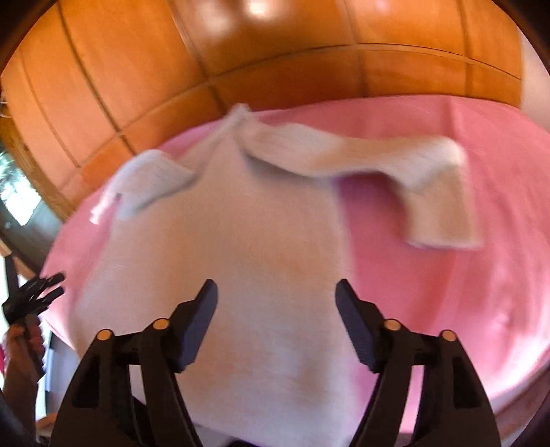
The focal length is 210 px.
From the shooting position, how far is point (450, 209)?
0.528 feet

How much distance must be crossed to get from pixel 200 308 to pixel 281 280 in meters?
0.10

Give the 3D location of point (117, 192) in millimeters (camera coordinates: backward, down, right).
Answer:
(-409, -94, -377)

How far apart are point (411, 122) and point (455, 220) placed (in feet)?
0.79

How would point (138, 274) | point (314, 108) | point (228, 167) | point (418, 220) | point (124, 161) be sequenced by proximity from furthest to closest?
1. point (124, 161)
2. point (314, 108)
3. point (228, 167)
4. point (138, 274)
5. point (418, 220)

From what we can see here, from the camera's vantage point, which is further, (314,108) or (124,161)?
(124,161)

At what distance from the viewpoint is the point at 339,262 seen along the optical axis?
0.17 m

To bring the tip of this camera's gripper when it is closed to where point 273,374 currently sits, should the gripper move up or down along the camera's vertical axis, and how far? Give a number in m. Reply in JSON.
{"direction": "down", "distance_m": 0.067}

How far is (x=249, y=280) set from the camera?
18.4 centimetres

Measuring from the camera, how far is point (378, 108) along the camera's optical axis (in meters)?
0.34

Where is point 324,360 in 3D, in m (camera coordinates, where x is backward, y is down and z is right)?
(-0.124, 0.089, 0.035)

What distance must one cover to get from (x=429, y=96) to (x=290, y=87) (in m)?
0.37

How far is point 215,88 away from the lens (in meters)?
0.46

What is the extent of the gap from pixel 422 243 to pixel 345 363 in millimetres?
123

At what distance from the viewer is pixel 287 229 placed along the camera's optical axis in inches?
8.26

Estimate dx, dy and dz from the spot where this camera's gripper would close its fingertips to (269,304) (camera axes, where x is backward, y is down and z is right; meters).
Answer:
(-0.036, 0.023, -0.004)

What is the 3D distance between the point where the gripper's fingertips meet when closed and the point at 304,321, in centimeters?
4.2

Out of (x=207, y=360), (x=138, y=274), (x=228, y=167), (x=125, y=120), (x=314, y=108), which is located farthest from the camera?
(x=125, y=120)

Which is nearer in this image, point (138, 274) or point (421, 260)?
point (421, 260)

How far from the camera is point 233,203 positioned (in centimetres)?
25.3

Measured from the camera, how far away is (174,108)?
502 mm

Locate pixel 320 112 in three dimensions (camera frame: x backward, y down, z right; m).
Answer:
(-0.390, -0.248, 0.099)

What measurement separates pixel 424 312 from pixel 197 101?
2.126 ft

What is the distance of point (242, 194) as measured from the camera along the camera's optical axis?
25.8 centimetres

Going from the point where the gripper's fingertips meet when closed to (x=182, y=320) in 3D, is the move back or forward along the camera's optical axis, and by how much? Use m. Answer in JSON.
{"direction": "back", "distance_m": 0.054}

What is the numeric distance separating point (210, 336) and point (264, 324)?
5.0cm

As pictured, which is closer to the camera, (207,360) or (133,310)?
(207,360)
